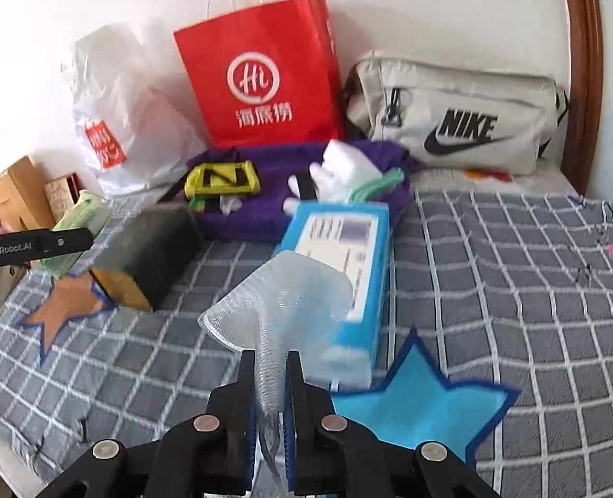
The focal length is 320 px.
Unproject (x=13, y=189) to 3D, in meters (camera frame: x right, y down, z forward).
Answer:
(-0.912, -0.220, 0.696)

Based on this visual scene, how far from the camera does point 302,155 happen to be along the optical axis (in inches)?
19.92

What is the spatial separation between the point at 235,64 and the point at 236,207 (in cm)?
23.5

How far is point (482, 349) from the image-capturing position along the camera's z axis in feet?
0.71

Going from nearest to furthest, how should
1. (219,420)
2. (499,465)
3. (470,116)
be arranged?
(219,420), (499,465), (470,116)

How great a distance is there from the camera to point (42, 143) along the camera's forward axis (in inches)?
28.26

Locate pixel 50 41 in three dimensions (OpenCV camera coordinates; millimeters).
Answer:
(-628, -568, 502)

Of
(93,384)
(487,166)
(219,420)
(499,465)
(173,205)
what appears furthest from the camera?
(487,166)

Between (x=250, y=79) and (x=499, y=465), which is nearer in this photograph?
(x=499, y=465)

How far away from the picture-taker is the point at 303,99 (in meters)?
0.47

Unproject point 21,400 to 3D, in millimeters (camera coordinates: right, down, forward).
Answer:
(-318, 166, 225)

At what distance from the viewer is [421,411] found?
0.20 meters

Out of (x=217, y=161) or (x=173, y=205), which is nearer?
(x=173, y=205)

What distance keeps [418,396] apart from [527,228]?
0.27m

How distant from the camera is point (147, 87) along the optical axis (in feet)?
1.51

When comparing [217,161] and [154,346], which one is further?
[217,161]

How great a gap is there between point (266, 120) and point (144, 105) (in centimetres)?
20.9

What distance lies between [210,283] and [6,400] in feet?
1.00

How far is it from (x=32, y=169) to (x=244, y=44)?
33.19 inches

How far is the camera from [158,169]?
20.62 inches

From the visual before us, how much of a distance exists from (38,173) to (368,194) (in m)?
1.07

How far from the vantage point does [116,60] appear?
1.277 feet

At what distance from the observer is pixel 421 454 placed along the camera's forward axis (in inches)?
2.41
